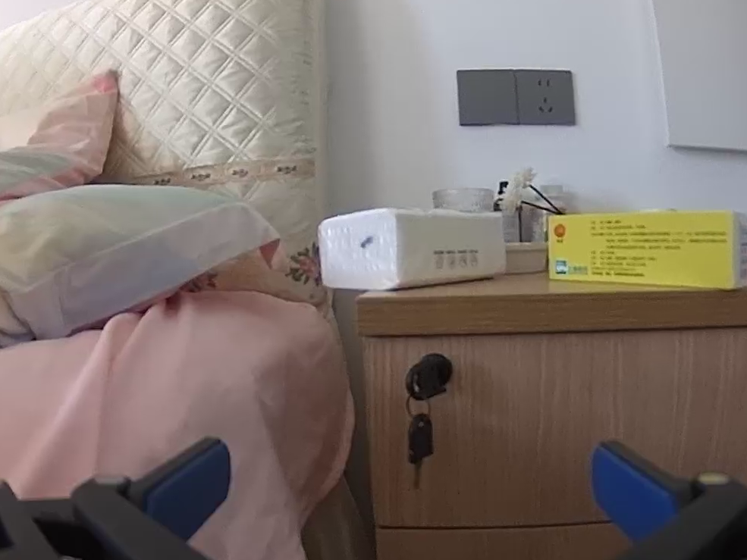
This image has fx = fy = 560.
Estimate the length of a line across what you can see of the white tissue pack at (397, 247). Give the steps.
Actual span ≈ 15.2 cm
Endpoints: (320, 255), (503, 237)
Span in pixels = √((503 - 320)² + (255 - 237)²) = 184 px
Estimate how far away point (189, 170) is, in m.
0.643
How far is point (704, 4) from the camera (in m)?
0.688
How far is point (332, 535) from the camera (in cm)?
49.1
